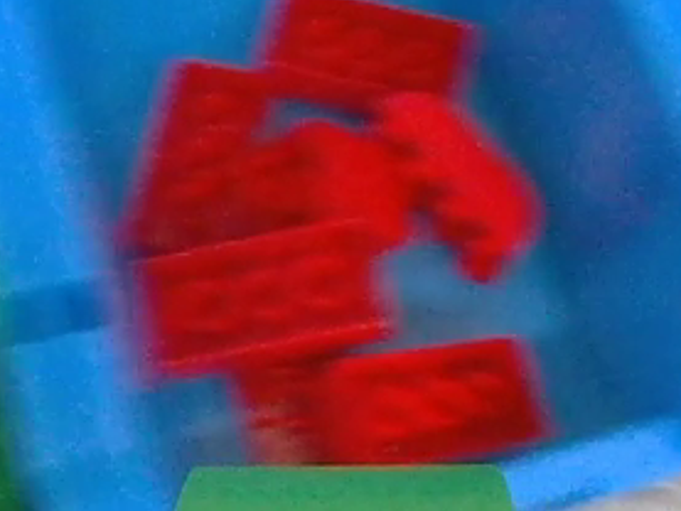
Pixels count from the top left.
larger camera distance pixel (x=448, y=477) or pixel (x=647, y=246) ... Pixel (x=647, y=246).
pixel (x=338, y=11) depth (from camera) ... 323 mm.
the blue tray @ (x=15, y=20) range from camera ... 217 mm.
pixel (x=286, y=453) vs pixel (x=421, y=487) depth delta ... 185 mm.
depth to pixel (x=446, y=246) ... 317 mm.
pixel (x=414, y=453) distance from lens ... 262 mm.
